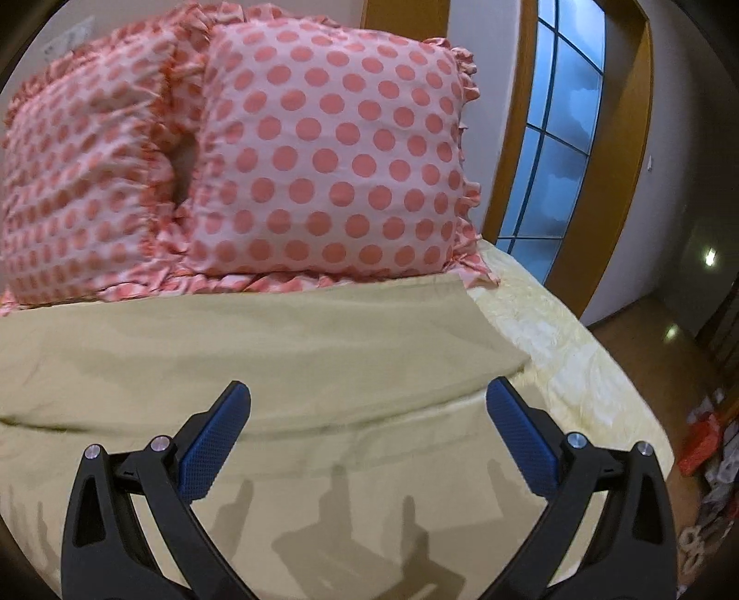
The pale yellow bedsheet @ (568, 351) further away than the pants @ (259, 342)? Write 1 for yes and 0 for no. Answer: 1
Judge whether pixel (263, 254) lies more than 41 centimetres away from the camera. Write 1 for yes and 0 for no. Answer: 0
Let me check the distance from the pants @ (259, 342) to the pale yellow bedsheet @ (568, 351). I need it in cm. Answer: about 37.0 centimetres
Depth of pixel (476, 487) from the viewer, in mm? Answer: about 169 millimetres
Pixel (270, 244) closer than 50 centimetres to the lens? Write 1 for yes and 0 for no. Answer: 1
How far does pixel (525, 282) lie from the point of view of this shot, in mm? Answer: about 428 millimetres
